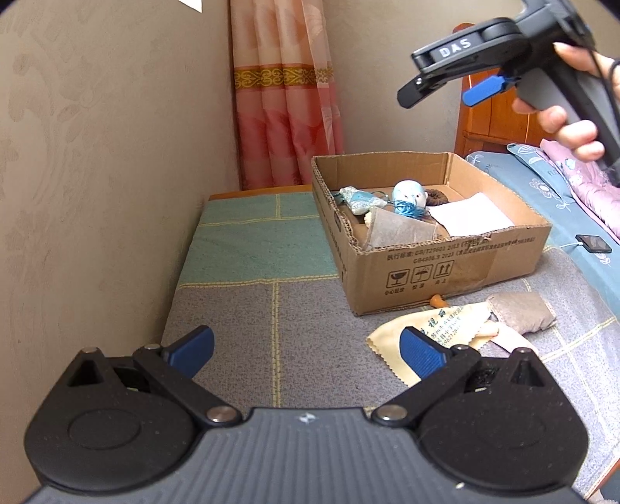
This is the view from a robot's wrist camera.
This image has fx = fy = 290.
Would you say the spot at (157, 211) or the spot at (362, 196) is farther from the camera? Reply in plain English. The spot at (362, 196), by depth.
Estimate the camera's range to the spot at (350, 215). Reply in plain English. Roughly 38.0 cm from the viewpoint.
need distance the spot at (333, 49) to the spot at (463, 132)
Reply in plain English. Looks like 63.9 cm.
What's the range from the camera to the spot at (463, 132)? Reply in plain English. I'd say 100.9 cm.
